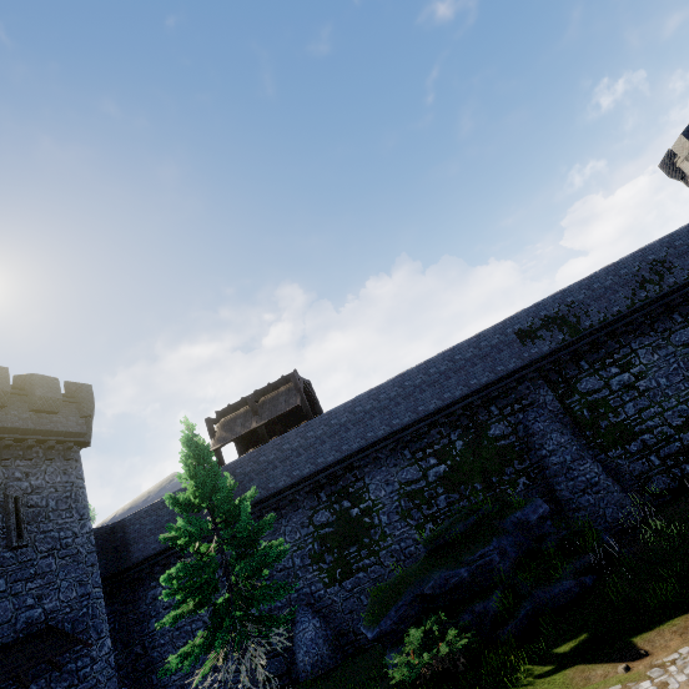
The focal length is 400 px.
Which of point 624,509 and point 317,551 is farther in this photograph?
point 317,551

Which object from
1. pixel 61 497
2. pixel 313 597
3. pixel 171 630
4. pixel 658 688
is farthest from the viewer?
pixel 171 630

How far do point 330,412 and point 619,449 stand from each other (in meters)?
14.1

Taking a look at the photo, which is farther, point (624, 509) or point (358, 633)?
point (358, 633)

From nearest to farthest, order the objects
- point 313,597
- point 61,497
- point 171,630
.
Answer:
1. point 61,497
2. point 313,597
3. point 171,630

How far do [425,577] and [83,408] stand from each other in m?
18.8

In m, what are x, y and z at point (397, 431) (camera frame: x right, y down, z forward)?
(2.77, 4.49, 20.99)

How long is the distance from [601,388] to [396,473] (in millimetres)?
10947

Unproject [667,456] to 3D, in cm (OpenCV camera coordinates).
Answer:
(1462, 504, 1821)

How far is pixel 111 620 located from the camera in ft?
71.1

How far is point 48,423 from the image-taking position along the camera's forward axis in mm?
19390

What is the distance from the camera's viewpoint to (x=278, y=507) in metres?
21.9

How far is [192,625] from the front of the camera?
21.6 m

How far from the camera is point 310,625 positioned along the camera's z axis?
63.9 feet

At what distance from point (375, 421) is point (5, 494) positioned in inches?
638

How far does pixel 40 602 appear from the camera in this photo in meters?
16.1

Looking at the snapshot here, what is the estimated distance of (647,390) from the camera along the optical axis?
62.6 ft

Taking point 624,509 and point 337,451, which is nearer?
point 624,509

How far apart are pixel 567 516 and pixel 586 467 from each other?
2.44 m

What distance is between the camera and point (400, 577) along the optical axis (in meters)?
16.1

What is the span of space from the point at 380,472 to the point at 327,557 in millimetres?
4906

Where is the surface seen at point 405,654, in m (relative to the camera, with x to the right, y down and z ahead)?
(1.80, 9.13, 12.25)

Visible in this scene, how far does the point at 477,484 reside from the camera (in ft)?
65.2
